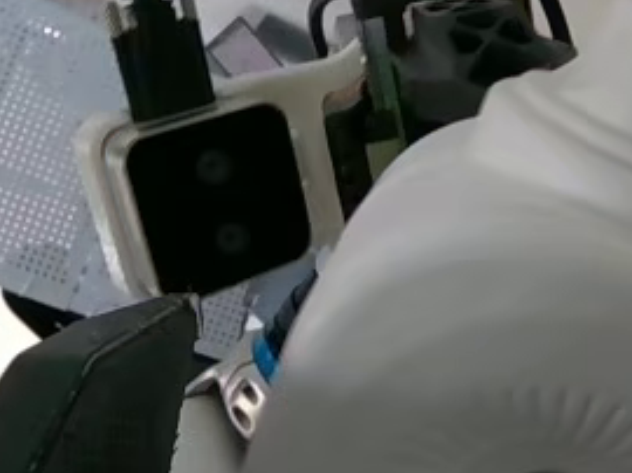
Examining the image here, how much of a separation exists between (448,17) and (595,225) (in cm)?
13.5

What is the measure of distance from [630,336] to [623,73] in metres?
0.022

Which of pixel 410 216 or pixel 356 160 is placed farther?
pixel 356 160

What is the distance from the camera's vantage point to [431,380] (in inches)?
2.99

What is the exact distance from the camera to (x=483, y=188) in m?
0.079

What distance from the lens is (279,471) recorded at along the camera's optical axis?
8.4cm

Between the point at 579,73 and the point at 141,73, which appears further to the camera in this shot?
the point at 141,73

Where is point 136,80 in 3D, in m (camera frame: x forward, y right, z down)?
(0.219, -0.041, -0.036)

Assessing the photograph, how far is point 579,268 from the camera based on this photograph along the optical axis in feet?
0.233

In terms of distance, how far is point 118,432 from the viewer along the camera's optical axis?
0.084m

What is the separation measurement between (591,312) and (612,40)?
2.4 centimetres

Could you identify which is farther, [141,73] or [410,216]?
[141,73]

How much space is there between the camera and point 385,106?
21.8 centimetres

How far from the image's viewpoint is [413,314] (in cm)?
7.5

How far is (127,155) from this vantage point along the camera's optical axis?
213 millimetres

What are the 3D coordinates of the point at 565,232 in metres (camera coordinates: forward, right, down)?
(0.072, 0.020, 0.000)

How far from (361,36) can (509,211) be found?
0.163 metres

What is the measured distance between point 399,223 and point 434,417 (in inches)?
0.67

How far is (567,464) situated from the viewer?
0.254 ft

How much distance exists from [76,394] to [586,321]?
0.136 ft

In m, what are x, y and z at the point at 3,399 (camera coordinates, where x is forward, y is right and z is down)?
(0.077, -0.025, 0.013)
